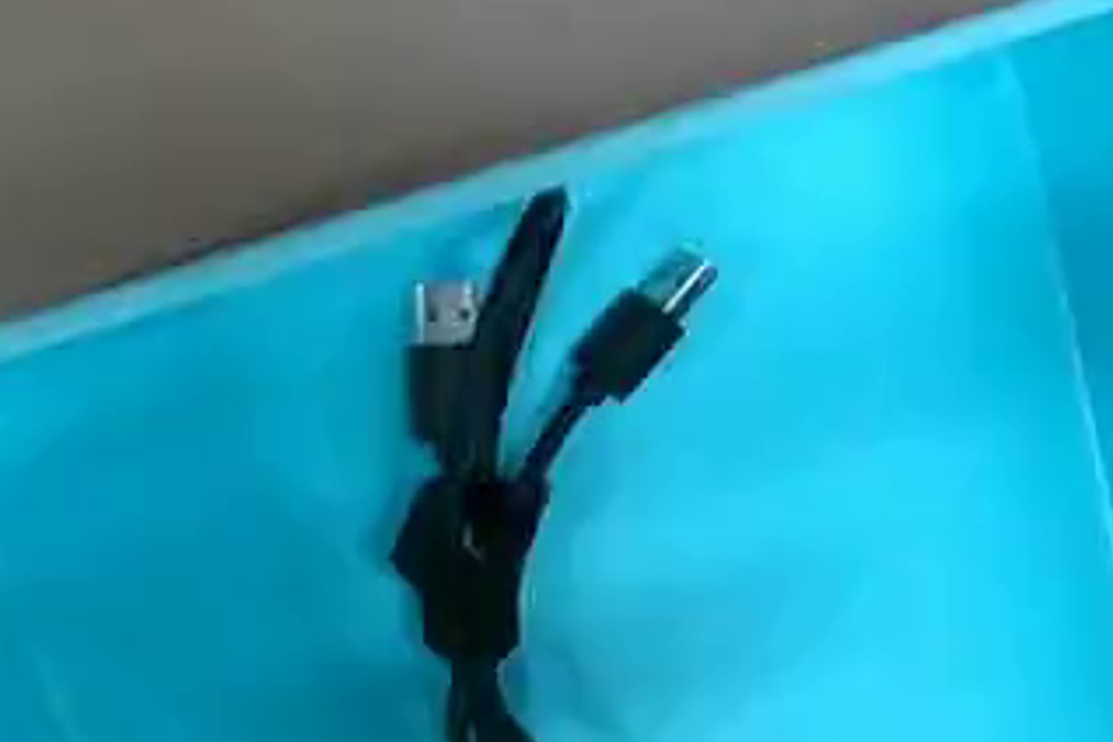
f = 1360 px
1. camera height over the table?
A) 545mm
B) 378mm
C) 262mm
C
